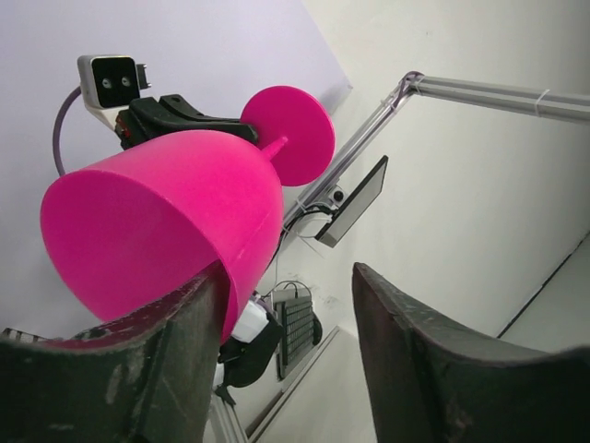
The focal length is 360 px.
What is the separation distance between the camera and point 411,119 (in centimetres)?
107.7

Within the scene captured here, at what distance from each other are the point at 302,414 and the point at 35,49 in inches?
56.92

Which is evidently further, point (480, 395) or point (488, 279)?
point (488, 279)

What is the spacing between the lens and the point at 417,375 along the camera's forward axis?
0.254ft

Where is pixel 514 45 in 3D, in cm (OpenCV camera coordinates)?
(72.7, -58.6, 117.4)

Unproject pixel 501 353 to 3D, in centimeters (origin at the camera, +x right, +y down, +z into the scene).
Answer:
(3.9, 2.4, 6.6)

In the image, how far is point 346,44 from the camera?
2.764 feet

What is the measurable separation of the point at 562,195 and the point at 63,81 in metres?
2.251

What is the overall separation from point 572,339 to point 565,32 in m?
1.558

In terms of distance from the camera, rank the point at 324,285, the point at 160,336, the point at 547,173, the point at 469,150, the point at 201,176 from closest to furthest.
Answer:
the point at 160,336
the point at 201,176
the point at 324,285
the point at 469,150
the point at 547,173

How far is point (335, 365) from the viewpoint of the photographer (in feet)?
4.701

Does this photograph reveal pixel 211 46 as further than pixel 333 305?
No

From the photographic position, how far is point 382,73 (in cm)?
93.6

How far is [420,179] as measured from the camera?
4.009 feet

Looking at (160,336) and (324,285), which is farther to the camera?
(324,285)

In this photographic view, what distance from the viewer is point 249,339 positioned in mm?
531

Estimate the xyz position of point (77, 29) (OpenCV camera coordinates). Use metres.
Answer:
(-0.333, -0.300, 0.550)

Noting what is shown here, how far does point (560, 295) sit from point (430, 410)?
2.574 m

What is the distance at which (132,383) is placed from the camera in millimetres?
70

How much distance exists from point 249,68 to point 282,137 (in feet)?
1.787

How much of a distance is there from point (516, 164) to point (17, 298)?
5.705 feet

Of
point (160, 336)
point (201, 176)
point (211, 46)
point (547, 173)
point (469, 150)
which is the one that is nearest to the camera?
point (160, 336)

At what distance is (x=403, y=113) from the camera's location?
3.436 ft
